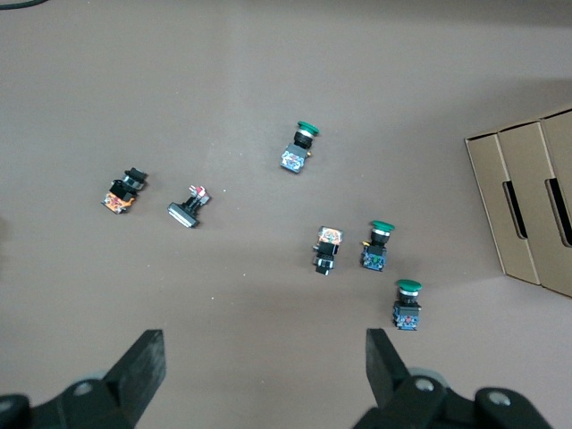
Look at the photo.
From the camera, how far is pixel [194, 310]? The camera is 59.0cm from pixel [194, 310].
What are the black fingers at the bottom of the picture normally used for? They are normally used for grasping and holding objects.
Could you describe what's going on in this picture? Six small items with dark parts and colorful patterned sections are scattered over a plain grey surface. A beige object with dark slots sits at the right edge, and two black gripper fingers reach in from the bottom.
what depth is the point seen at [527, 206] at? 47.2cm from the camera.
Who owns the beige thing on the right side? I can't tell who owns it from the photo.
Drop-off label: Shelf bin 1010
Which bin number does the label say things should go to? Bin 1010
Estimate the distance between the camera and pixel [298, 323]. About 59.0cm.
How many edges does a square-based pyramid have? Eight edges
